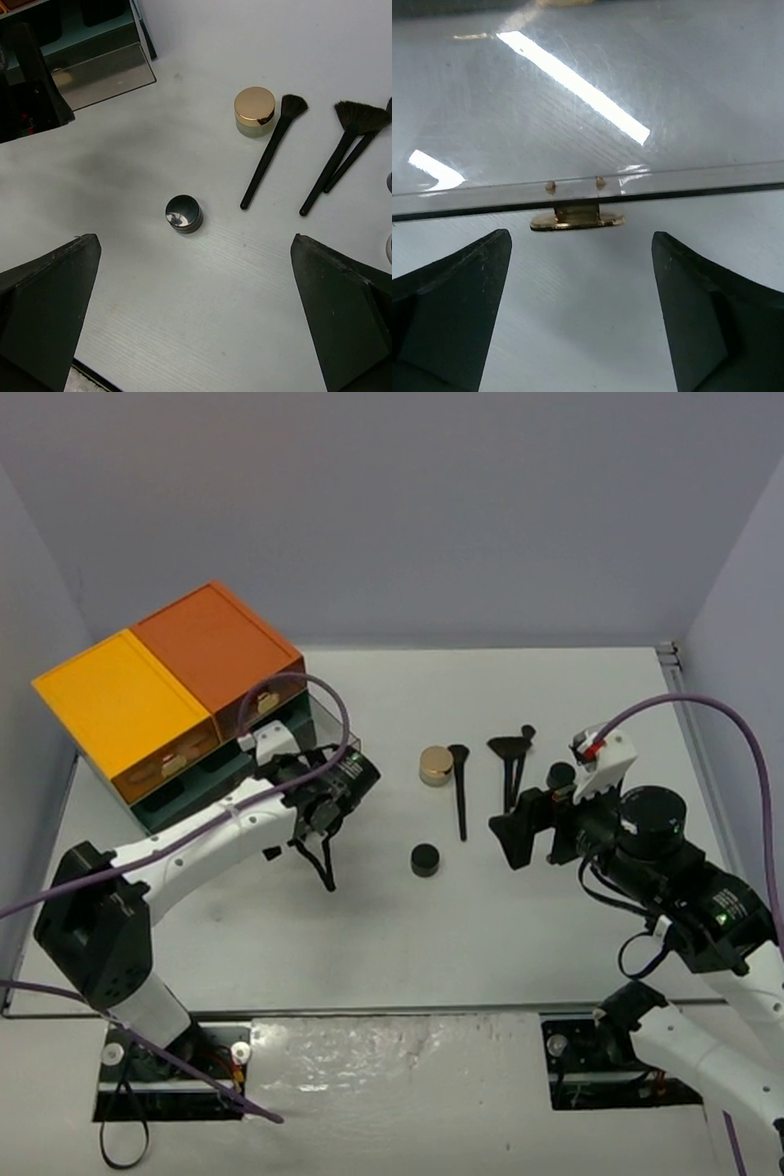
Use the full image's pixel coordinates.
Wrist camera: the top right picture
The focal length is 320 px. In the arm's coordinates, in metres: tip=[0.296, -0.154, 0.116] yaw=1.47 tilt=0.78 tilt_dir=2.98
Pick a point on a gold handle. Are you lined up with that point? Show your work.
Gold handle: at (577, 219)
Where the gripper would land if it went straight down: (578, 209)
Gap right in the picture ≈ 0.000 m
Gap up in the picture ≈ -0.007 m
Picture right, in the arm's axes = (cos(yaw), sin(yaw)) = (cos(1.47), sin(1.47)) = (0.101, 0.995)
Picture up, in the arm's axes = (-sin(yaw), cos(yaw)) = (-0.995, 0.101)
Move = gap right * picture right + gap up * picture up = 0.000 * (0.101, 0.995) + (-0.007) * (-0.995, 0.101) = (0.007, -0.001) m
Target = tip + move = (0.296, -0.154) + (0.007, -0.001) = (0.303, -0.155) m
Length of the move = sqrt(0.007^2 + (-0.001)^2) = 0.007 m
Lined up (within 0.02 m)? 0.007 < 0.02, so yes
